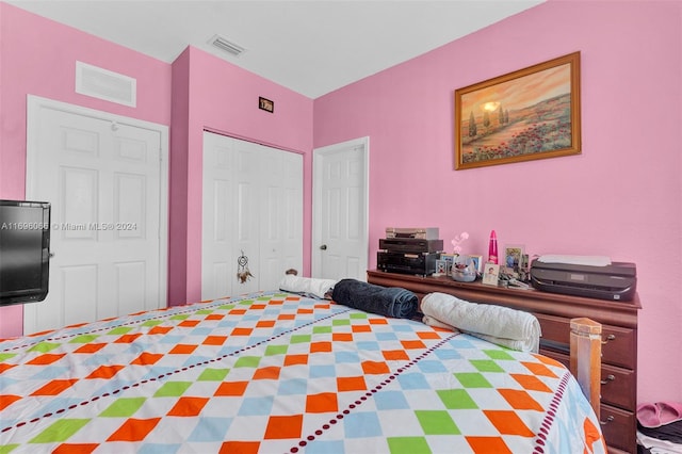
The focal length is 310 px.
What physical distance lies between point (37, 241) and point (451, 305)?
7.81 ft

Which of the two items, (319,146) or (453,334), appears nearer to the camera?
(453,334)

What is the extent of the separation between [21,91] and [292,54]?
2.02 m

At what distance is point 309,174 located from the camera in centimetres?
367

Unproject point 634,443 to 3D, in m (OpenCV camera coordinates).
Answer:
(1.39, 1.03, 1.45)

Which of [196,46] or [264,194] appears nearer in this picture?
[196,46]

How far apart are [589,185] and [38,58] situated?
3925 mm

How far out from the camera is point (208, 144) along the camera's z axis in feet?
9.34

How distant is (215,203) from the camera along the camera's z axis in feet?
9.53

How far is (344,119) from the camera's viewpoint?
3.33 m

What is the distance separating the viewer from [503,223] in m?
2.23

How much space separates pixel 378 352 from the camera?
1.09 metres

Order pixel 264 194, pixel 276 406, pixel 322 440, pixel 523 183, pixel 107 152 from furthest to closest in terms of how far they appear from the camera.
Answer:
pixel 264 194 > pixel 107 152 > pixel 523 183 > pixel 276 406 > pixel 322 440

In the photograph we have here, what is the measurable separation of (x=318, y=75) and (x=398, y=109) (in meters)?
0.93

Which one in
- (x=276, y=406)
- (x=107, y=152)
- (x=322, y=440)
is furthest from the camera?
(x=107, y=152)

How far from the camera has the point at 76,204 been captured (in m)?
2.43

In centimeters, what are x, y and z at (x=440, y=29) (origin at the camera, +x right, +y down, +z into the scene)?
(78, -154, 238)

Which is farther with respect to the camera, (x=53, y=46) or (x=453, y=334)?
(x=53, y=46)

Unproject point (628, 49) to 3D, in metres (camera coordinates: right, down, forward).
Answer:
(1.68, -1.04, 1.79)

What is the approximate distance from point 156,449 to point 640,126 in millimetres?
2592

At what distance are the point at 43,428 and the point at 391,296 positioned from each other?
1.26 metres

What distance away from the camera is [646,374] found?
174cm

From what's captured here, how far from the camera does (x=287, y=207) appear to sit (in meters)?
3.52
